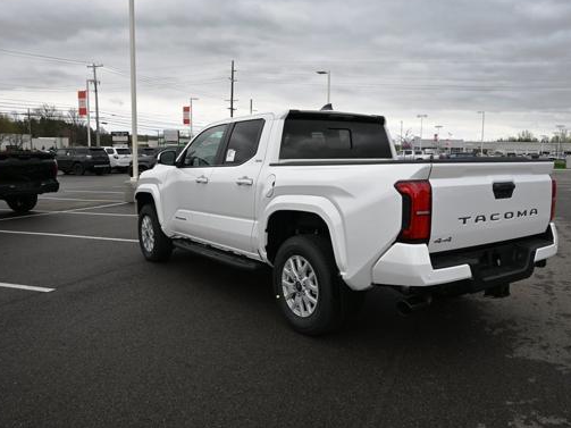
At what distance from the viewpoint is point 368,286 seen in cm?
350

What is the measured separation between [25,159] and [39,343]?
8201 mm

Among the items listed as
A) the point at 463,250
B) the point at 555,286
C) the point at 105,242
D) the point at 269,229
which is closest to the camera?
the point at 463,250

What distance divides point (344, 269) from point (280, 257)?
804 millimetres

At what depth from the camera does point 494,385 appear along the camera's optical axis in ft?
10.6

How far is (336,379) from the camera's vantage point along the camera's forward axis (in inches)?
132

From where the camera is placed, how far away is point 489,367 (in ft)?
11.5

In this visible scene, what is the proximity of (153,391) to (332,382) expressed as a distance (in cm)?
117

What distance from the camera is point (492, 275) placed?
11.7ft

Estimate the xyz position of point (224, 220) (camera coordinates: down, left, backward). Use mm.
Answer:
(70, 630, -5075)

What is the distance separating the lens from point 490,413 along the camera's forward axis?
9.45 feet

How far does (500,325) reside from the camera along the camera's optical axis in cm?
435

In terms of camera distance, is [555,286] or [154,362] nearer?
[154,362]

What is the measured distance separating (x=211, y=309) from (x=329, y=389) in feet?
6.34

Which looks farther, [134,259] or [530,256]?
[134,259]

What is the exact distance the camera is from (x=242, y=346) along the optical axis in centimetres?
391

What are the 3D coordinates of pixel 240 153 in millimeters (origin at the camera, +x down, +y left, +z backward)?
(-619, 463, -5022)

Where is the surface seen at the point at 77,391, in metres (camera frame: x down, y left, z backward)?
(1.15, 1.34, -3.25)

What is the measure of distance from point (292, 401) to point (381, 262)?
1073 millimetres

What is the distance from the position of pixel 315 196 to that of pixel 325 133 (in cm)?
128

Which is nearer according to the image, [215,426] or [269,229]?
[215,426]

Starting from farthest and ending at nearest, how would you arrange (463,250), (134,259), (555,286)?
1. (134,259)
2. (555,286)
3. (463,250)

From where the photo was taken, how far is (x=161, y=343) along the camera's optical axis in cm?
401
